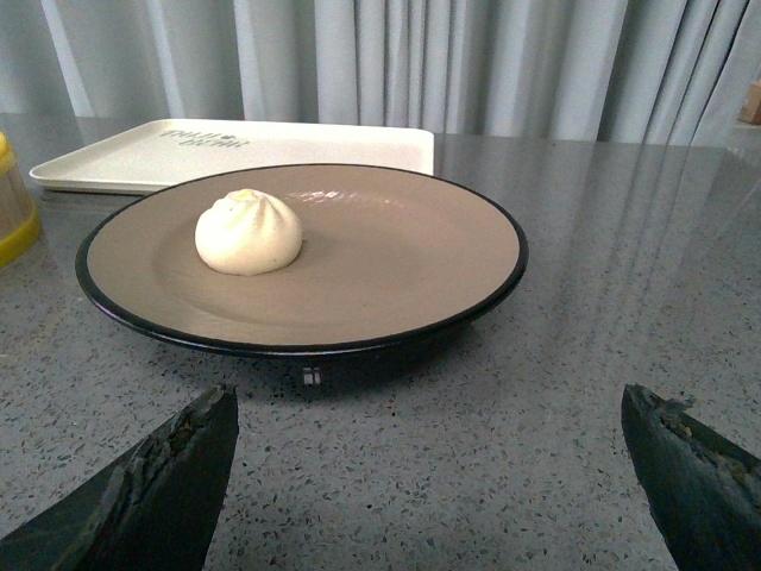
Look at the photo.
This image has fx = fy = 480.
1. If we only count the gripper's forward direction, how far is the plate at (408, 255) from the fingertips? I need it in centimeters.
~17.9 cm
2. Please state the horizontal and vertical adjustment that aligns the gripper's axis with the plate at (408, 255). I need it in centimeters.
0.8 cm right / 5.3 cm down
